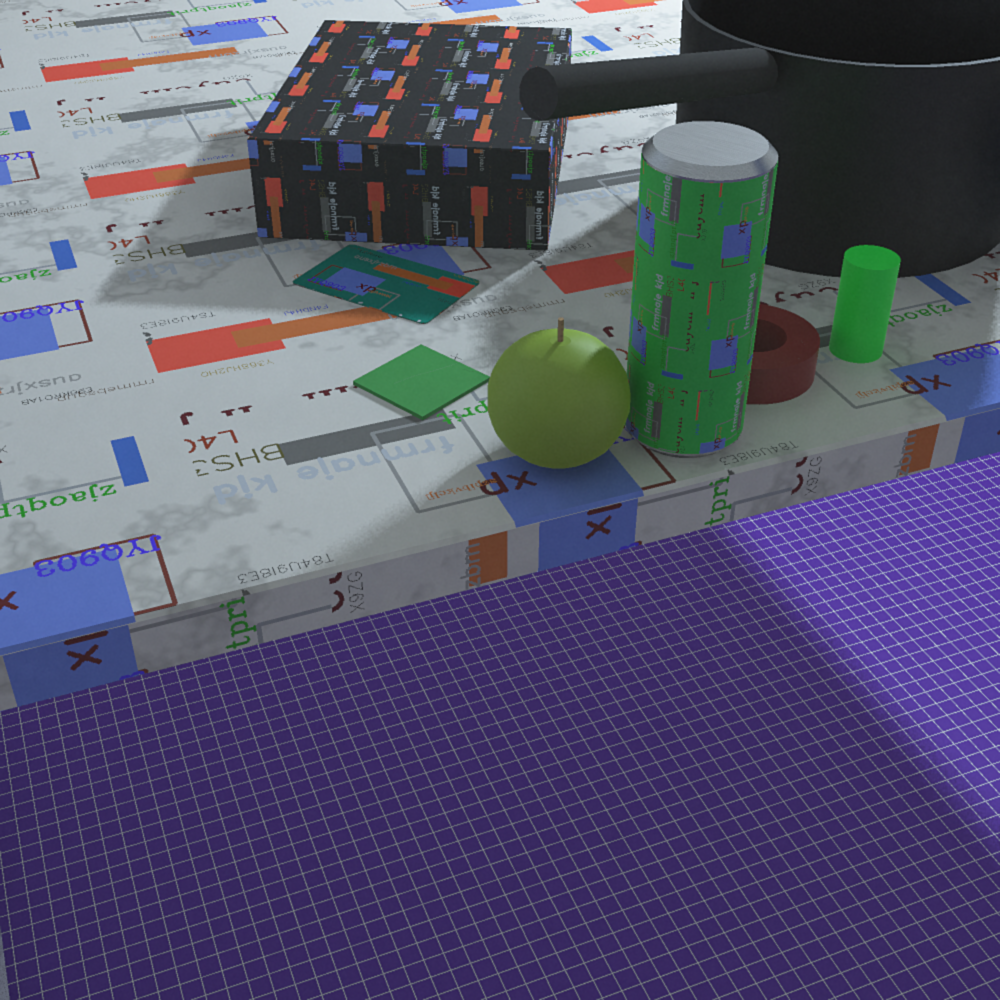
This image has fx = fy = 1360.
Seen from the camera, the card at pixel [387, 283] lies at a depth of 717 mm.
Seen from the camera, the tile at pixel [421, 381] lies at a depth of 636 mm.
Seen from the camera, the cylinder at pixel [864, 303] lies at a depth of 635 mm.
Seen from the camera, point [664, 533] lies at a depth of 588 mm.
